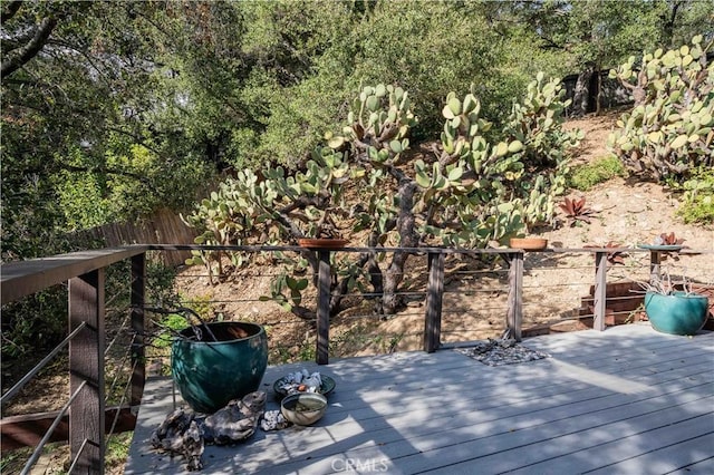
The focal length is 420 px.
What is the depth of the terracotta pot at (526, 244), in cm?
387.1
